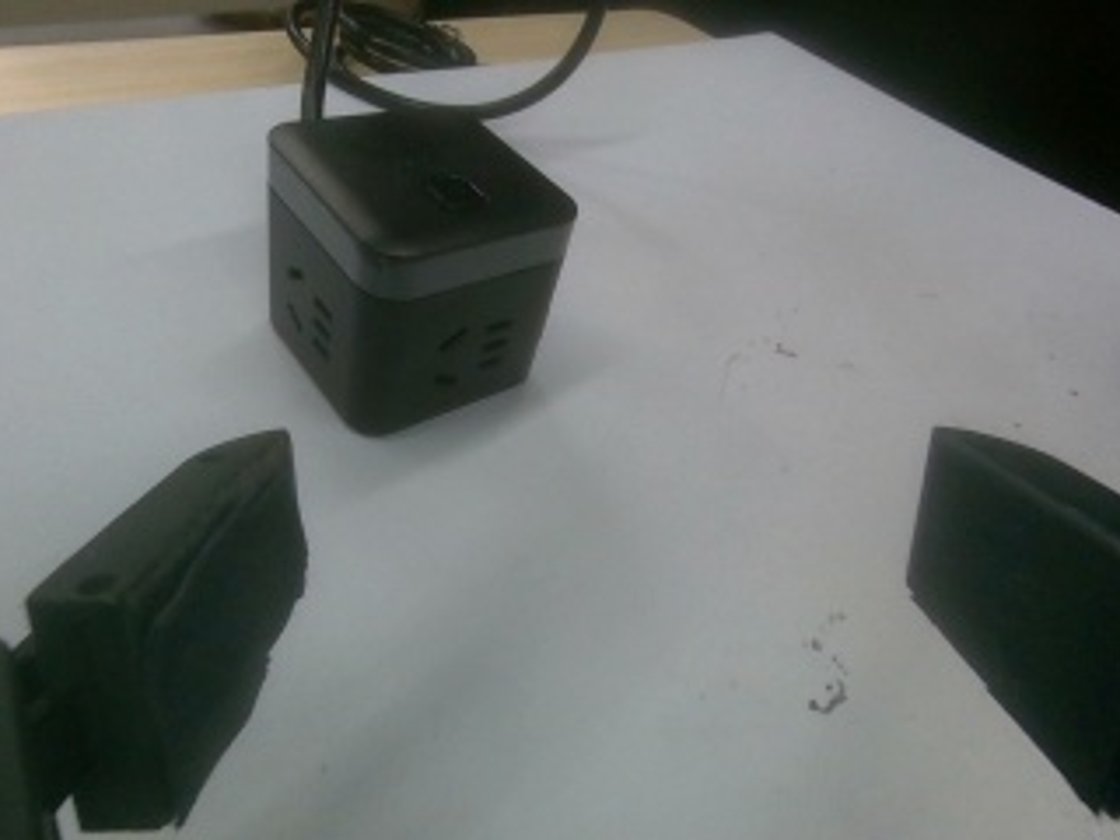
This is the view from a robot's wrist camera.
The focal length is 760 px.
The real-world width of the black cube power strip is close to 7.3 centimetres.
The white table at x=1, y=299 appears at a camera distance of 20.2 centimetres.
